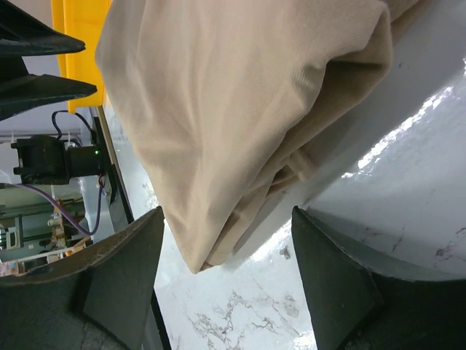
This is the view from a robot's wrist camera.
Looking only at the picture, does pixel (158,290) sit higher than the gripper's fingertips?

no

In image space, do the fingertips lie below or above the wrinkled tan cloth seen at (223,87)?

below

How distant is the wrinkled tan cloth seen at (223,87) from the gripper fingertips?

around 6.5 centimeters

